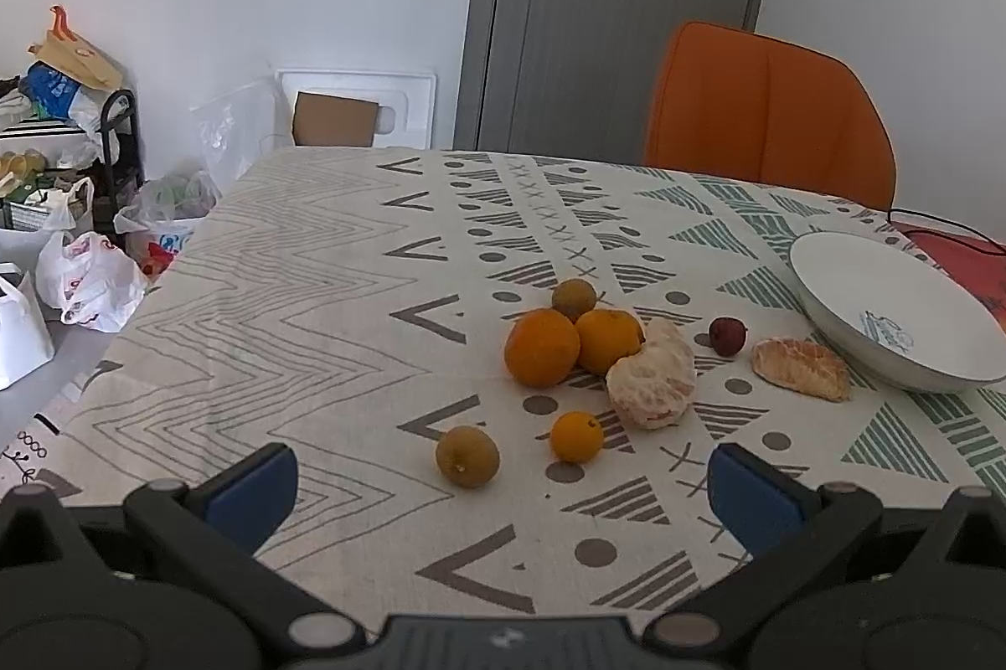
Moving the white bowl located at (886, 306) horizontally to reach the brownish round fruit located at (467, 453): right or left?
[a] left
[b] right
a
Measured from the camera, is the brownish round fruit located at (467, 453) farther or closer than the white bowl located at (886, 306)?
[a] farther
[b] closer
b
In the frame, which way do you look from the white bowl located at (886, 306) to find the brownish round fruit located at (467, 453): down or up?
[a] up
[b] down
b
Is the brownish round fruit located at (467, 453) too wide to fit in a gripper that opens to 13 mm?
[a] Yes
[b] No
a
